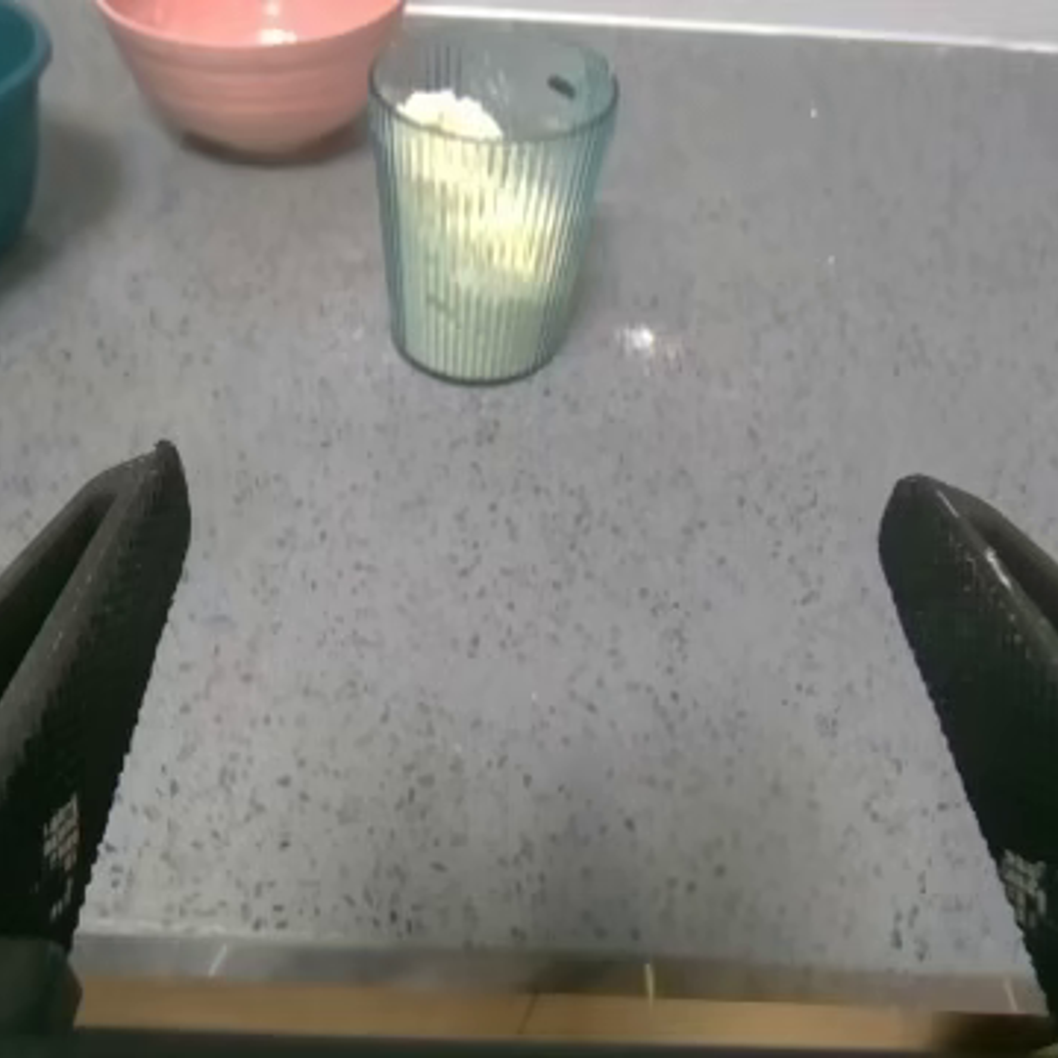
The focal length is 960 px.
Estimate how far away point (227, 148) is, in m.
0.490
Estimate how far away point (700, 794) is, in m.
0.278
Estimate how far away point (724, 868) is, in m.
0.264
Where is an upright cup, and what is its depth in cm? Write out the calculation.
Position in the image: (492, 204)
Opposite edges: (380, 205), (595, 205)
Size in the image = 595 - 380 = 215 px
Physical size: about 7.7 cm
Distance = focal length * physical size / size in the image = 960 * 7.7 / 215 = 34.4 cm
